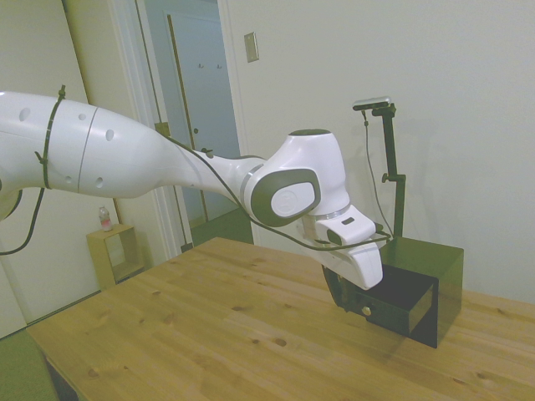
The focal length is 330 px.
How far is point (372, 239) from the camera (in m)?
0.517
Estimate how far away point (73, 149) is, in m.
0.359
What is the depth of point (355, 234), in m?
0.498
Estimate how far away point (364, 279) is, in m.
0.507
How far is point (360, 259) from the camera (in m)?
0.499
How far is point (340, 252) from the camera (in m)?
0.550
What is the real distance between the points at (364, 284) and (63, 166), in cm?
43.8
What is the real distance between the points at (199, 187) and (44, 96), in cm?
24.6
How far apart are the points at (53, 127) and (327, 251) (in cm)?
43.9
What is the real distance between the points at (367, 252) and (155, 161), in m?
0.332
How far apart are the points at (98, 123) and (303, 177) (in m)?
0.270
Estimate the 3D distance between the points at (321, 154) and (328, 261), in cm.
20.6
